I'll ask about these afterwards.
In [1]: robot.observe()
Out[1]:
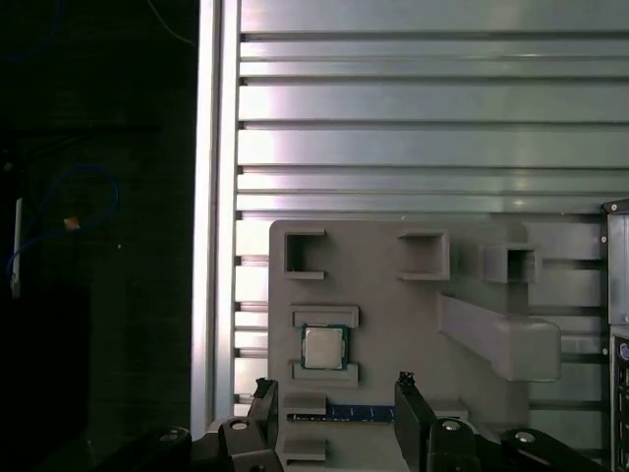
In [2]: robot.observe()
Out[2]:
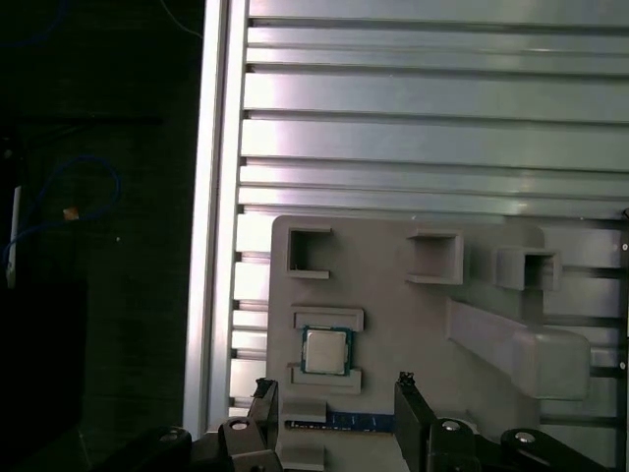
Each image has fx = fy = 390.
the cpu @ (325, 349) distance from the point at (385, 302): 60 mm
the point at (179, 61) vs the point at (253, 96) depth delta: 883 mm
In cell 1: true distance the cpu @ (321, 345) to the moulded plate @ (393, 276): 83 mm
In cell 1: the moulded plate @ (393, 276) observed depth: 328 mm
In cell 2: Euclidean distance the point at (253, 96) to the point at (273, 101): 18 mm
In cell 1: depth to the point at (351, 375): 316 mm
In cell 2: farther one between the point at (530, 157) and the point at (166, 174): the point at (166, 174)
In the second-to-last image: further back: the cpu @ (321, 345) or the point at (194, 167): the point at (194, 167)
